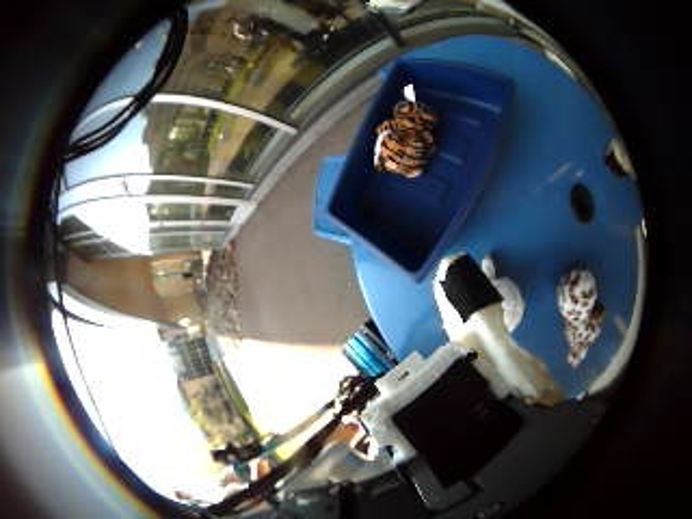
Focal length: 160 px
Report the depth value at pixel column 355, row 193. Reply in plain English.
Depth: 1.2 ft.
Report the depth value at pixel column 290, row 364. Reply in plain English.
Depth: 7.3 ft.
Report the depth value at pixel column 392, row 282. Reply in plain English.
Depth: 1.2 ft.
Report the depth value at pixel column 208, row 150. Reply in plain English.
Depth: 4.4 ft.
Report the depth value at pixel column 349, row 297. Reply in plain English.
Depth: 4.7 ft.
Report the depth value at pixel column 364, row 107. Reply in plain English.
Depth: 3.9 ft.
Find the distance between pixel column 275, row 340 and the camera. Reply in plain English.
About 8.0 ft from the camera.
